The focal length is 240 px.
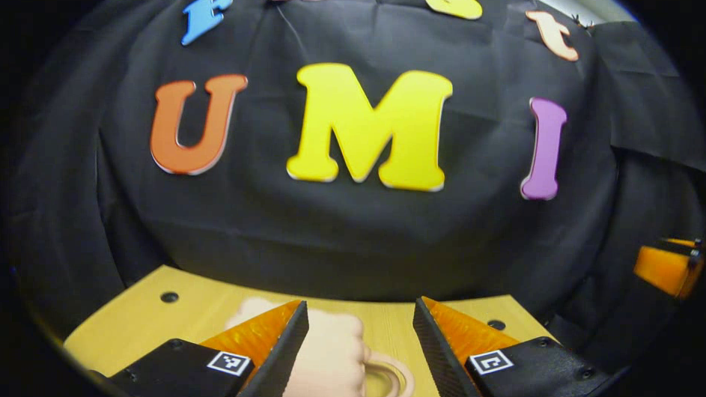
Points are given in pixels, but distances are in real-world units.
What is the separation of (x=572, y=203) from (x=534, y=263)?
0.239 metres

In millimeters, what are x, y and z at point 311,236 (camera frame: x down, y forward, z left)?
(96, 518, 94)

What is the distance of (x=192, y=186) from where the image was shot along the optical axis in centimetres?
50.8

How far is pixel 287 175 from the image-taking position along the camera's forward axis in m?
0.497

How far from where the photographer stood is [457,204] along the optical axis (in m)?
0.493

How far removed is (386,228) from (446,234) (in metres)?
0.142

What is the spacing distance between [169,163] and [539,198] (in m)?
0.994

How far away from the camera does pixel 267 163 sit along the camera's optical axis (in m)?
0.495

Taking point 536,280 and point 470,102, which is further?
point 536,280

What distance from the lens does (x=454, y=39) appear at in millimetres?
441

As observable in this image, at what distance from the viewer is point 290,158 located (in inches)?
19.36

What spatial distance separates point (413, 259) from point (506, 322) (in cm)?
32.9

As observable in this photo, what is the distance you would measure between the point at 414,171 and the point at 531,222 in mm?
369

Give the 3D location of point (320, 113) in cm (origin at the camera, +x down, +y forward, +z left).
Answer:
(-20.5, 47.4, 7.2)

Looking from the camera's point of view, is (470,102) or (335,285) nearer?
(470,102)

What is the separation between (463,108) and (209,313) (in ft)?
2.587

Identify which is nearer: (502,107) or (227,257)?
(502,107)

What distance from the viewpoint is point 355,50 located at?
17.80 inches

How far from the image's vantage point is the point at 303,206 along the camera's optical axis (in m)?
0.507

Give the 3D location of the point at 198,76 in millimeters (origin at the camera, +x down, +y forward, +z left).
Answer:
(-376, 464, 428)

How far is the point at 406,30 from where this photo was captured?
44.2cm
